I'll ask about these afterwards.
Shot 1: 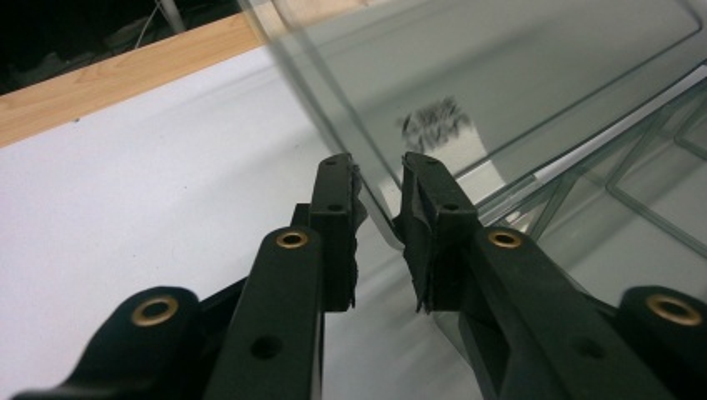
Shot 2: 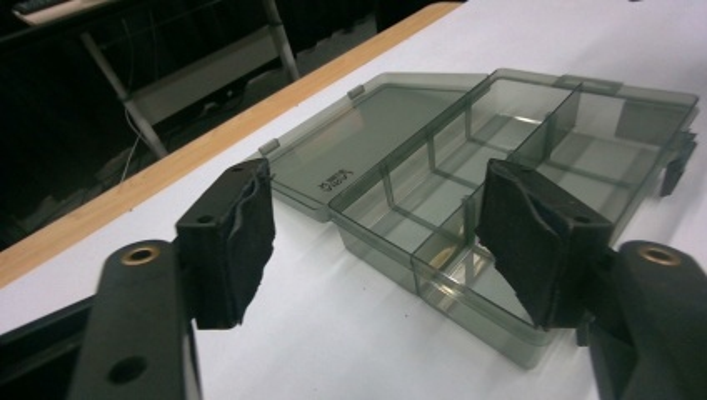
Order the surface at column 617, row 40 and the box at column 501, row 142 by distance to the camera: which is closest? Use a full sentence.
Comparing the surface at column 617, row 40 and the box at column 501, row 142, the smaller distance from the camera belongs to the box at column 501, row 142.
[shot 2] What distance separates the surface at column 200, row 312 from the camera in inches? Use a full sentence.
The image puts the surface at column 200, row 312 at a depth of 3.1 in.
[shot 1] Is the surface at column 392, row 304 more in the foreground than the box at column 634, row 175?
yep
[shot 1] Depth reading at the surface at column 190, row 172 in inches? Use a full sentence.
Looking through the camera, the surface at column 190, row 172 is about 6.8 in away.
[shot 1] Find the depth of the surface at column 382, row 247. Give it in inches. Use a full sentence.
The distance between the lens and the surface at column 382, row 247 is 5.4 in.
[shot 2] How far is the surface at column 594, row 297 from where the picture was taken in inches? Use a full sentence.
Along the camera's viewing axis, the surface at column 594, row 297 is 2.9 in out.
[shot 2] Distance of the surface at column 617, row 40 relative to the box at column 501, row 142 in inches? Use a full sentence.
The estimated distance from the surface at column 617, row 40 to the box at column 501, row 142 is 8.6 in.
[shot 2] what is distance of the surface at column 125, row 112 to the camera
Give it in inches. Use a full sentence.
By my estimate, the surface at column 125, row 112 is 67.9 in from the camera.
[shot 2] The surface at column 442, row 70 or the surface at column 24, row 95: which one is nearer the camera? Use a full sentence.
Of the two, the surface at column 442, row 70 and the surface at column 24, row 95, the one nearest the camera is the surface at column 442, row 70.
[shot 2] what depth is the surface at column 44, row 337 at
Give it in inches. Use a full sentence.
The camera sees the surface at column 44, row 337 at a depth of 2.5 in.
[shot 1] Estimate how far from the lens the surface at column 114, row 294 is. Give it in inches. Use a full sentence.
The surface at column 114, row 294 lies at roughly 5.3 in from the camera.
